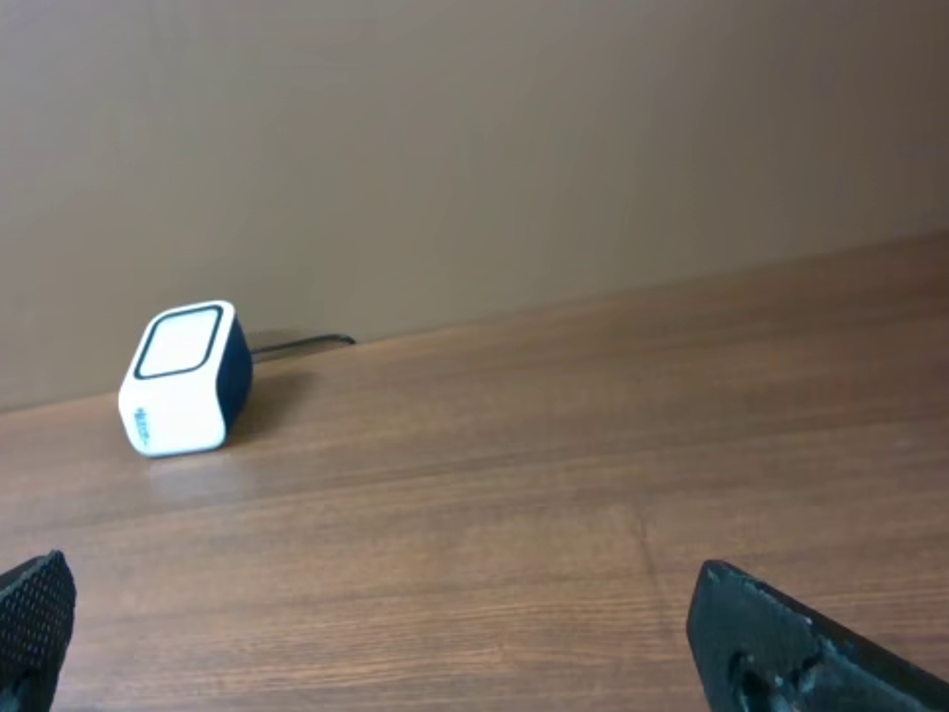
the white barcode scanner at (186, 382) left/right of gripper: Left.
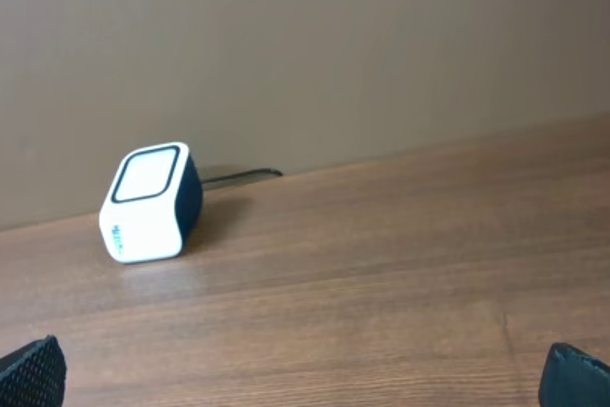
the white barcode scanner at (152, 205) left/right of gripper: Left.
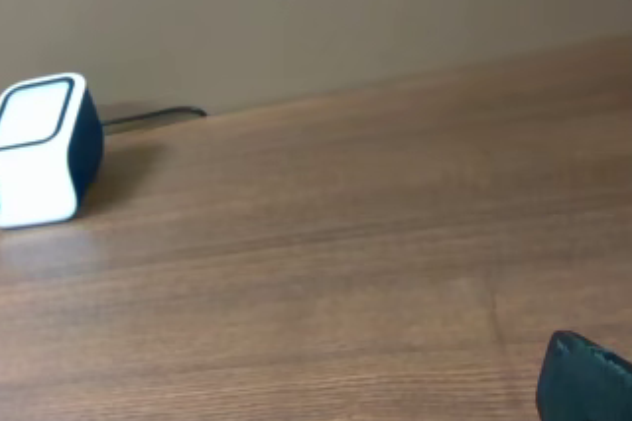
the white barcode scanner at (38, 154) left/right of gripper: Left.
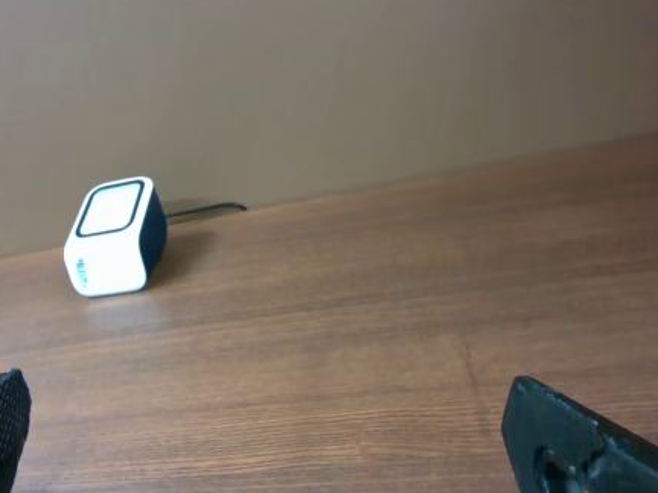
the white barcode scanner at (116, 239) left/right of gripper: Left.
